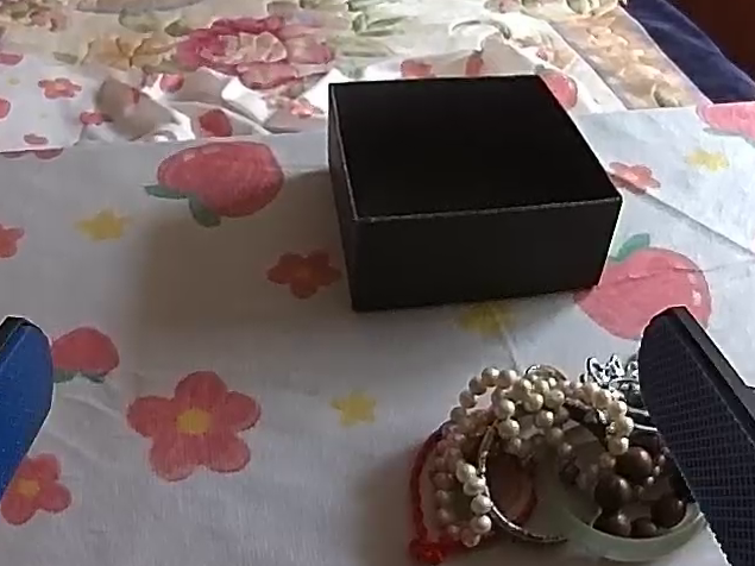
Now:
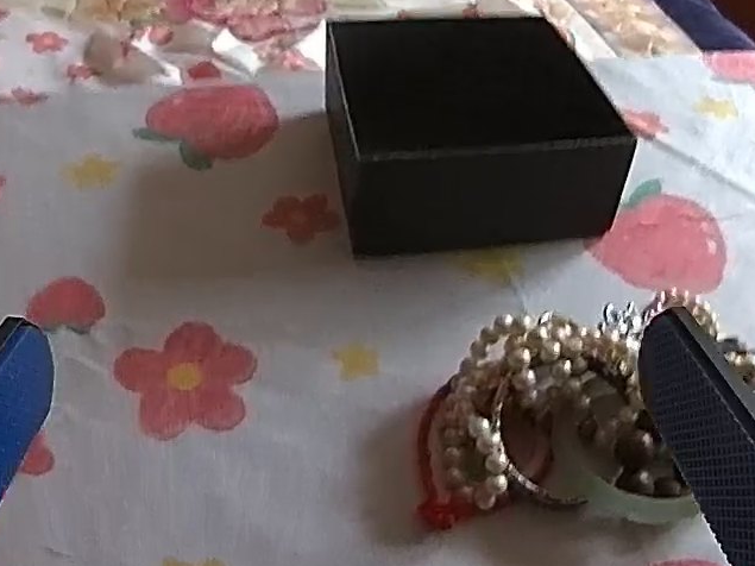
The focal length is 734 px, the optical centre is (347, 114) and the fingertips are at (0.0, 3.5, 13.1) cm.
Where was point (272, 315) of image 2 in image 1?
[277, 365]
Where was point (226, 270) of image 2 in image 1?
[233, 322]
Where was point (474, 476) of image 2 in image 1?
[461, 517]
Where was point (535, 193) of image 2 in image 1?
[525, 250]
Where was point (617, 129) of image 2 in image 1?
[604, 190]
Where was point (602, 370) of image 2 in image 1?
[583, 418]
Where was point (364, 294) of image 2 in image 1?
[362, 345]
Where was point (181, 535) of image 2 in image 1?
out of view
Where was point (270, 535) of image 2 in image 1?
out of view
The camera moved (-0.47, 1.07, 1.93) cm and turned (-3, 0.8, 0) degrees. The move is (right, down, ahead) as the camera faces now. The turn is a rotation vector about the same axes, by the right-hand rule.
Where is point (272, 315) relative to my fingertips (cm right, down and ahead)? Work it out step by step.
Match in image 1: (277, 365)
Lens distortion: small
Corrected for the turn = (277, 365) rotated by (3, -0.8, 0) degrees = (268, 323)
Disparity in y = 323 - 315 = 8 px, too small to triangulate
Depth by eye ≈ 29.3 cm
Right of the camera ≈ -3.1 cm
Down from the camera ≈ 8.3 cm
From the fingertips = (right, down, depth) - fingertips = (-3.1, 8.3, 29.3) - (0.0, 3.5, 13.1) = (-3.1, 4.8, 16.2) cm
Between the fingers? no
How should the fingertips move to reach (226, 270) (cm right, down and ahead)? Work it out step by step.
Match in image 1: (233, 322)
Lens distortion: too large to triangulate
Depth by eye ≈ 31.4 cm
Right of the camera ≈ -5.3 cm
Down from the camera ≈ 6.8 cm
From the fingertips = (right, down, depth) - fingertips = (-5.3, 6.8, 31.4) - (0.0, 3.5, 13.1) = (-5.3, 3.3, 18.3) cm
Between the fingers? no
